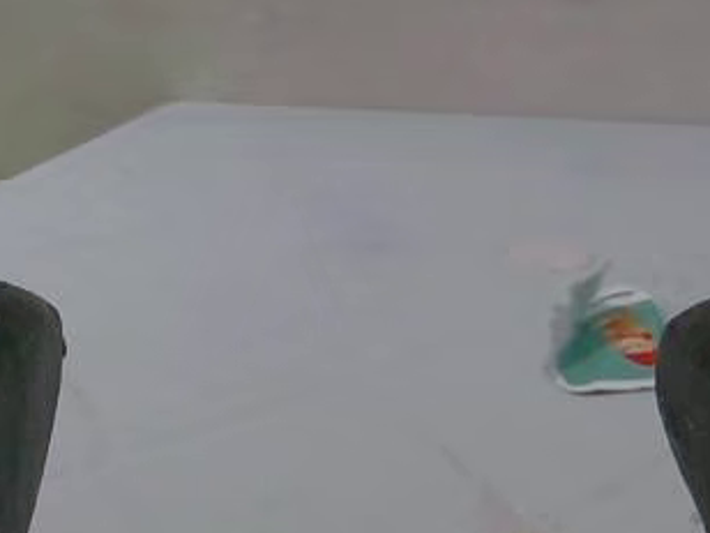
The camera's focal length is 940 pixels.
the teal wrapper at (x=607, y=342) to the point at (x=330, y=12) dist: 60.2 centimetres
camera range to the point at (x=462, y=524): 30.7 centimetres
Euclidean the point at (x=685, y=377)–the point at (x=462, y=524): 22.0 centimetres
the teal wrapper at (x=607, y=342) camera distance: 42.5 centimetres
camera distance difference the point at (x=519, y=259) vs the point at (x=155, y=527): 24.0 centimetres
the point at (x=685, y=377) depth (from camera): 9.9 centimetres
